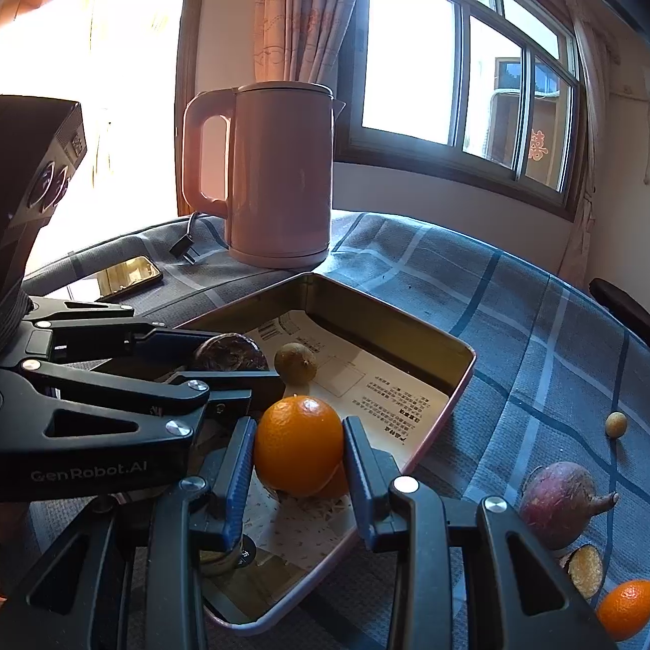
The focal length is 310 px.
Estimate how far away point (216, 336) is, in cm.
16.1
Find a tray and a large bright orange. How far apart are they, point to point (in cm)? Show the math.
Tray: at (246, 601), depth ≈ 9.8 cm
Large bright orange: at (299, 433), depth ≈ 10.3 cm
Gap across the image ≈ 8.4 cm
Depth gap = 10.3 - 9.8 = 0.5 cm
Total distance = √(gap across the image² + depth gap²) = √(8.4² + 0.5²) = 8.4 cm
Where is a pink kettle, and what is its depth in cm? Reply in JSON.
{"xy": [274, 209], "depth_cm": 33.4}
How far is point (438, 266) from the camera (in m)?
0.33
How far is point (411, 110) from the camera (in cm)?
95.6
